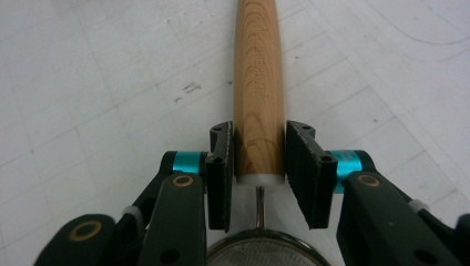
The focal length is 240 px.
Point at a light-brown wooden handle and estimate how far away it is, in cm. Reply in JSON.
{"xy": [258, 94], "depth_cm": 9.6}
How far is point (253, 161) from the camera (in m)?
0.089
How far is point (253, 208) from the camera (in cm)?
10.3
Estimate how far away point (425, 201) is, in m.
0.107
